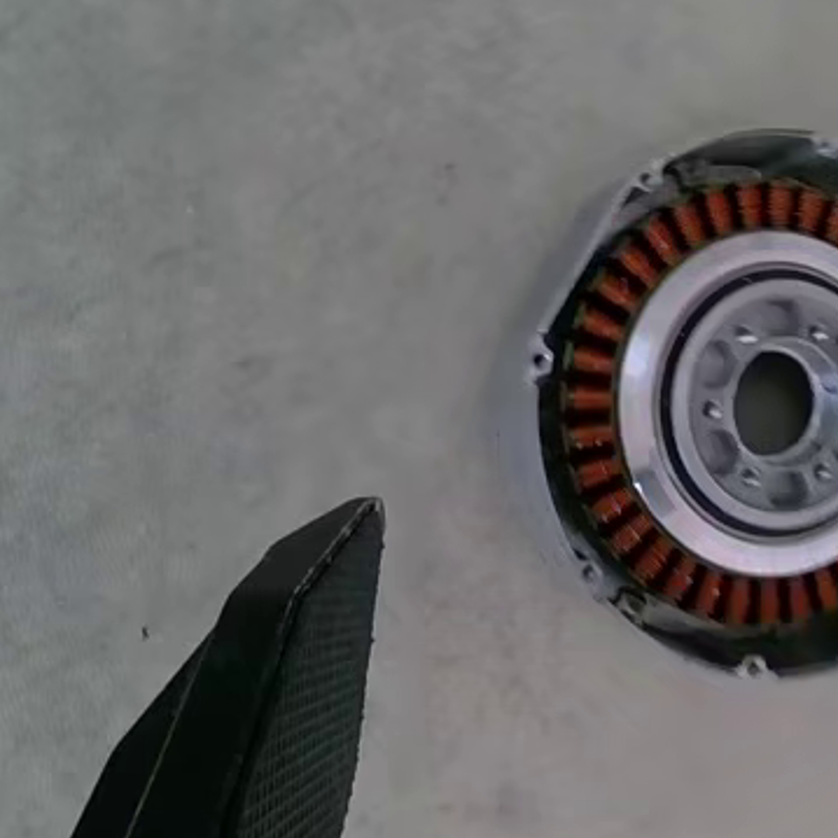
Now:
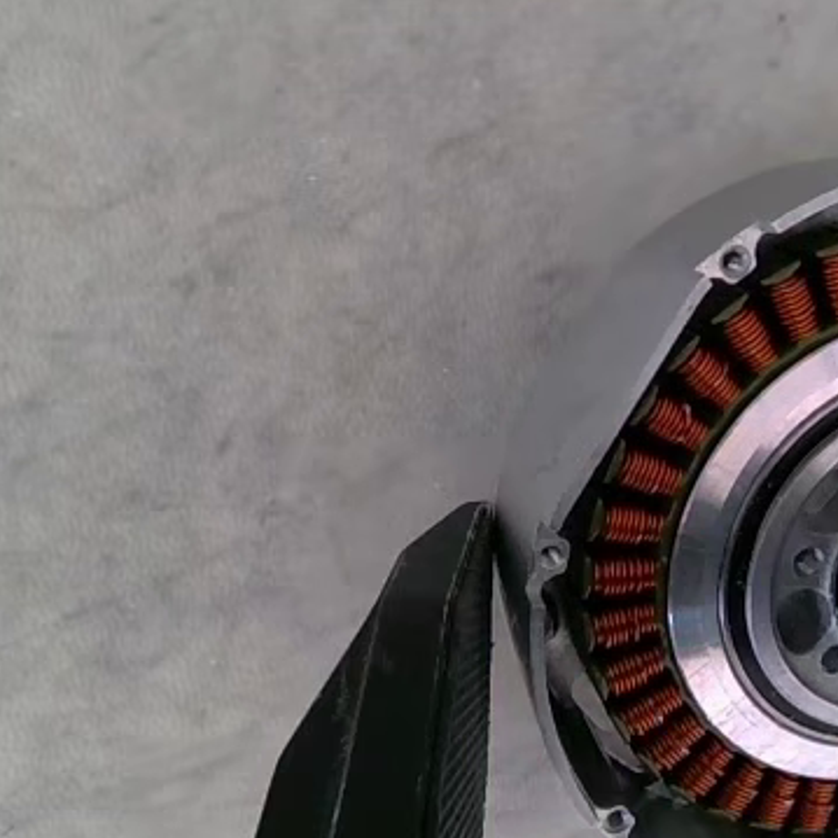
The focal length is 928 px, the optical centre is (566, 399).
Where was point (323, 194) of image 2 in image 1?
[52, 291]
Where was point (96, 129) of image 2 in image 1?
out of view
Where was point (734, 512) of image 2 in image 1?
moved
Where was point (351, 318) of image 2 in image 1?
[71, 390]
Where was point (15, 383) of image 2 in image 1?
out of view
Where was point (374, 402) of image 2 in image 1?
[87, 459]
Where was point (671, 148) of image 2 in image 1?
[353, 264]
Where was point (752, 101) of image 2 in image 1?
[424, 230]
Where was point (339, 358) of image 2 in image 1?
[59, 422]
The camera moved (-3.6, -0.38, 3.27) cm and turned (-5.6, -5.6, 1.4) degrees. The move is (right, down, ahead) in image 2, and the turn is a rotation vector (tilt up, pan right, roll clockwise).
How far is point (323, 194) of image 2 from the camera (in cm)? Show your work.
Match in image 1: (52, 291)
Lens distortion: small
With the camera's turn undone = (52, 291) rotated by (5.6, 5.6, -1.4) degrees = (155, 216)
Shift in x = 155 - 323 = -168 px
Pixels from centre = 155 - 566 = -411 px
Depth = (focal length · move right - pixels from centre · move ahead) / shift = (928 · (-3.6) - (-411) · 3.27) / (-168) = (-3340.8 - (-1343.97)) / (-168) = -1996.83 / (-168) = 11.9 cm
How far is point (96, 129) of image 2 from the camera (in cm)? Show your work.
Match in image 1: out of view, so can't triangulate
Estimated depth ≈ 10.7 cm
